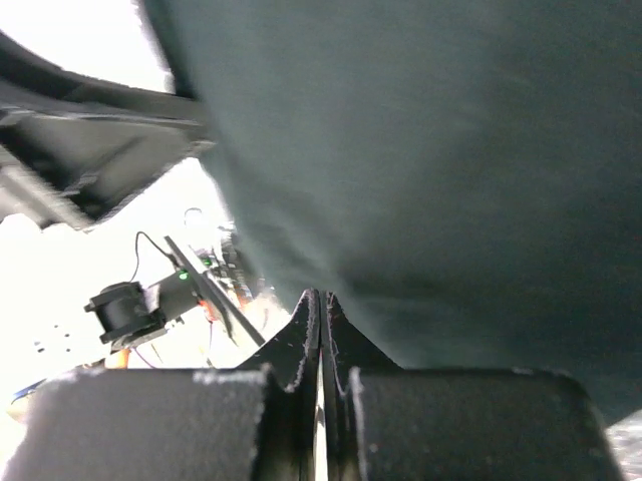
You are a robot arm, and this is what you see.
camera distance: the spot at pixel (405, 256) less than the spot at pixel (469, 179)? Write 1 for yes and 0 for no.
0

